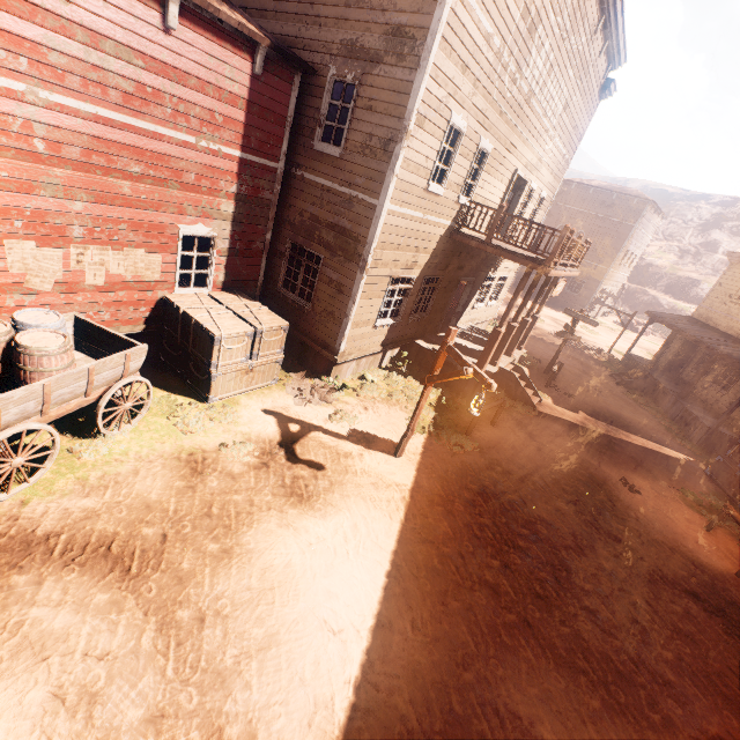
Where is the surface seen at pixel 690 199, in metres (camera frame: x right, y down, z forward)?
(56.96, -30.28, 65.69)

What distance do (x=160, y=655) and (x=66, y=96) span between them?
8014 millimetres

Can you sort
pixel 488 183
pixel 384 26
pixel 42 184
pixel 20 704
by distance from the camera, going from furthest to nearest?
pixel 488 183
pixel 384 26
pixel 42 184
pixel 20 704

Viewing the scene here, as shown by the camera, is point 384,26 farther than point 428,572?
Yes

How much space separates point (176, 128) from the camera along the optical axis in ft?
23.2

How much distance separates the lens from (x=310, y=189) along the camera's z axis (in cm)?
952

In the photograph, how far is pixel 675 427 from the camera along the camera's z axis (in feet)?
54.5

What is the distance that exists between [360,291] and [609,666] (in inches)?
337

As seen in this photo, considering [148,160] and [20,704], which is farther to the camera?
[148,160]

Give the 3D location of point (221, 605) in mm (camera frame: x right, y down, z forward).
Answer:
(-1984, 3142, 4941)

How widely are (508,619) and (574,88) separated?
17.1m

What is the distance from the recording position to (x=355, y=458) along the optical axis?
8.31 meters

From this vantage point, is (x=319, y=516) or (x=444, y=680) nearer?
(x=444, y=680)

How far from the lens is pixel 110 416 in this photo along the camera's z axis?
6.50 metres

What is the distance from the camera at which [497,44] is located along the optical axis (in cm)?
868

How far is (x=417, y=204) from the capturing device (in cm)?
944

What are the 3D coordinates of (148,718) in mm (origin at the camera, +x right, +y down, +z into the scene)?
(-2291, 3607, 3828)

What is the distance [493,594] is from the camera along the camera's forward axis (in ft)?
20.9

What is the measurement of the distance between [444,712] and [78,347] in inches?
330

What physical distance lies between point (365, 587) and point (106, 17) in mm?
9622

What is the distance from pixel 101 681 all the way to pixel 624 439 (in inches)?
631

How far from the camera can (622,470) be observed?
38.7 feet

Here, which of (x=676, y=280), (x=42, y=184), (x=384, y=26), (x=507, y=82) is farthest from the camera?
(x=676, y=280)
